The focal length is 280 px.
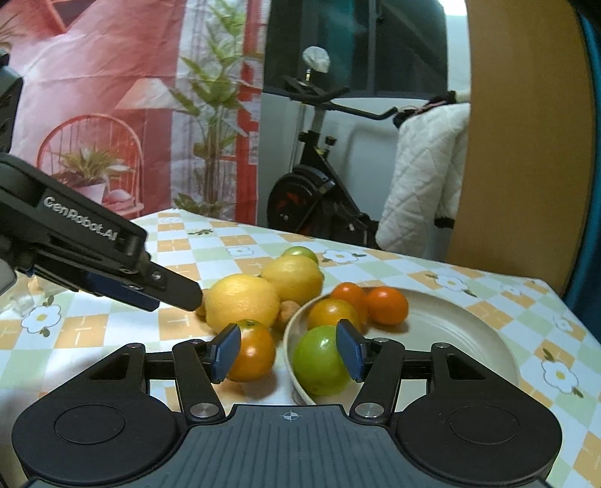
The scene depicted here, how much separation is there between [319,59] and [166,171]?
3.943ft

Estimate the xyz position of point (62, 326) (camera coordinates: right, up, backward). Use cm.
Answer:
(-23.0, -6.5, -20.7)

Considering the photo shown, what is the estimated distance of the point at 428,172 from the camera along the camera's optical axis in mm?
681

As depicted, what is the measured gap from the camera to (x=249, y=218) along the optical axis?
1.24m

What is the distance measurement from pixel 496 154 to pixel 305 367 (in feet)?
1.94

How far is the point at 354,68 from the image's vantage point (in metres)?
1.38

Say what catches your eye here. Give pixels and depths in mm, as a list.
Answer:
- cream plate [470,330]: 222 mm

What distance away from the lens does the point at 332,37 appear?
1401mm

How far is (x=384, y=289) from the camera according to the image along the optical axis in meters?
0.25

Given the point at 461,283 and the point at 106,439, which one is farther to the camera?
the point at 461,283

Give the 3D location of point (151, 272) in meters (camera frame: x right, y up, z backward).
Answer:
(-0.073, -0.006, -0.136)

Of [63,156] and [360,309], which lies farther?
[63,156]

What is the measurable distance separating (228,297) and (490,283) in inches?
15.86

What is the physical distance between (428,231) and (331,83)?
1289 mm

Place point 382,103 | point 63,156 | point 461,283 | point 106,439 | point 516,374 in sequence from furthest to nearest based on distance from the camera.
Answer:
point 382,103 → point 63,156 → point 461,283 → point 516,374 → point 106,439

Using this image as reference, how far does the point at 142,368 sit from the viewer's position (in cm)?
7.0

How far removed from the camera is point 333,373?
0.14 m

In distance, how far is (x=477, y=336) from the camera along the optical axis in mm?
212
